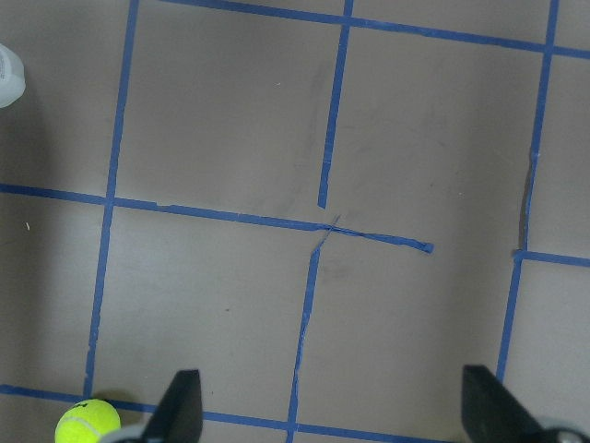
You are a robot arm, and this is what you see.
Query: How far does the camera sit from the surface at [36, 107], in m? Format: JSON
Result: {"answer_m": 0.488}
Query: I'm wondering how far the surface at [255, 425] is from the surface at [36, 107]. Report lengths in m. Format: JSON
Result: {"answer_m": 0.445}
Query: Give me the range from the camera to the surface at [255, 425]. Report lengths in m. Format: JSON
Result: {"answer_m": 0.497}
